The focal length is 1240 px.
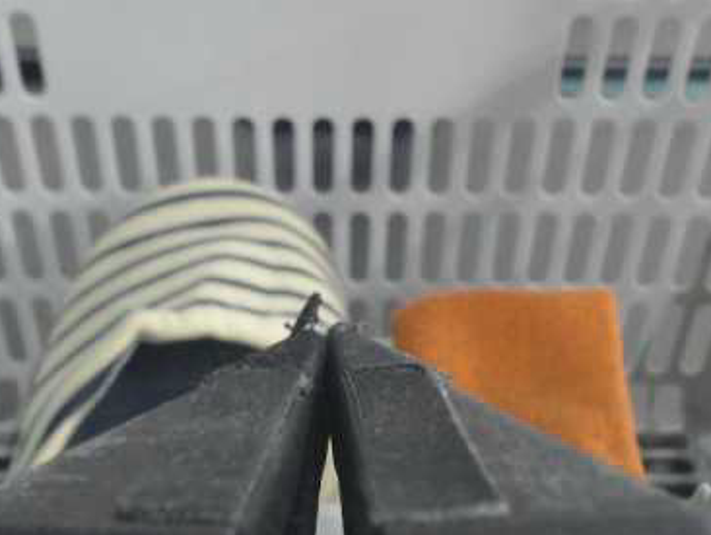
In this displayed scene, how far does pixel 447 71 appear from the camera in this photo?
460mm

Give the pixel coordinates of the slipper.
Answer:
(191, 261)

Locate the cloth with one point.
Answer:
(519, 356)

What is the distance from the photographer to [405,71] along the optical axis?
0.459 metres

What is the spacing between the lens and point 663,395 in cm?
55.7

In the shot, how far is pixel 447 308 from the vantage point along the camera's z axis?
427 millimetres

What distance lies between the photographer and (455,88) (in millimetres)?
464

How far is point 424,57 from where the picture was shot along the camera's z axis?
456mm

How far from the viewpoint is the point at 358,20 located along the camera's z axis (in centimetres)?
44.5

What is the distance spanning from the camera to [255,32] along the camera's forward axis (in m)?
0.446
